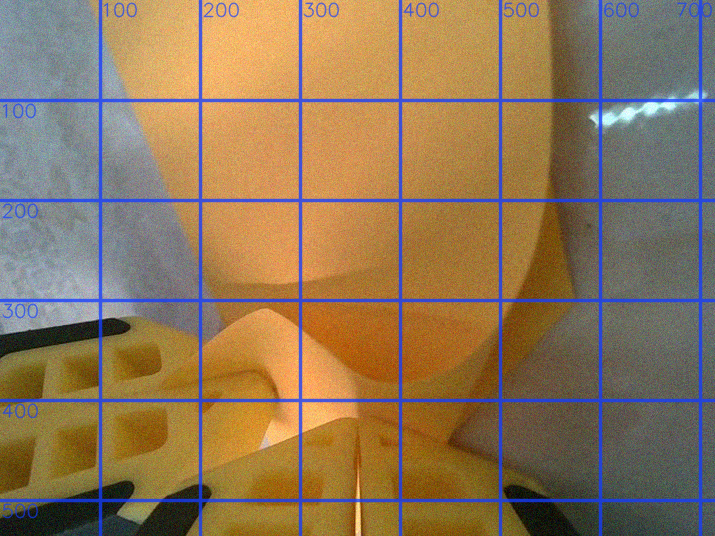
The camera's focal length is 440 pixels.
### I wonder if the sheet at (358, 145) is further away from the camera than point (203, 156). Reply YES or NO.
NO.

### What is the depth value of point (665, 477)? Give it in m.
0.053 metres.

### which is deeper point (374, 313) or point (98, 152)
Point (98, 152).

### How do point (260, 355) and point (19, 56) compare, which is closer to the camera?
Point (260, 355).

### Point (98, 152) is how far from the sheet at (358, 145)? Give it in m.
0.106 metres.

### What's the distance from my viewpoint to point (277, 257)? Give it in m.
0.091 metres.

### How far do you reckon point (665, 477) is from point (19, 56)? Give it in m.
0.209 metres.

